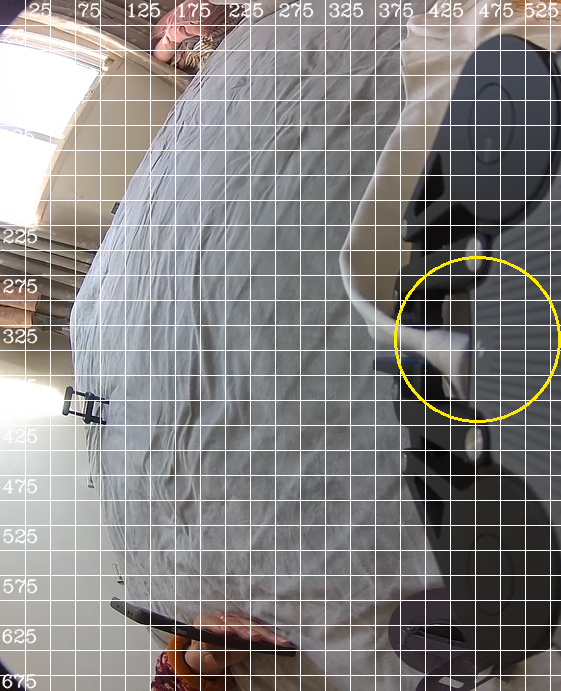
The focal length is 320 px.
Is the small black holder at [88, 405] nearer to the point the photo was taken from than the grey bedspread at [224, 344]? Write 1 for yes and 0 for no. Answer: 0
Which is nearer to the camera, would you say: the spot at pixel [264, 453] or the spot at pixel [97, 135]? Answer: The spot at pixel [264, 453].
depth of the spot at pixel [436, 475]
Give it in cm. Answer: 7.2 cm.
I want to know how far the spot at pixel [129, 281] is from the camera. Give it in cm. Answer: 69.0 cm.
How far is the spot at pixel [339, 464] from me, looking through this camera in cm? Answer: 23.0 cm.
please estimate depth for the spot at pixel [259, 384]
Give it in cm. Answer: 30.2 cm.
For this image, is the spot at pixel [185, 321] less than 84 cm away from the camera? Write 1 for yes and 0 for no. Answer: 1
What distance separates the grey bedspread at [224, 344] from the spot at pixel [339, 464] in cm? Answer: 18.9 cm.
